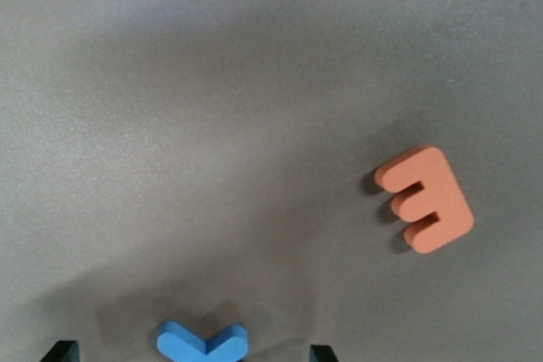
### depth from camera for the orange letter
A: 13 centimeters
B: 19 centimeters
A

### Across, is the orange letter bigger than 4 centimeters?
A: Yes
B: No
B

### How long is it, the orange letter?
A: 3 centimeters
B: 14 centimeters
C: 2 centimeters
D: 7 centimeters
A

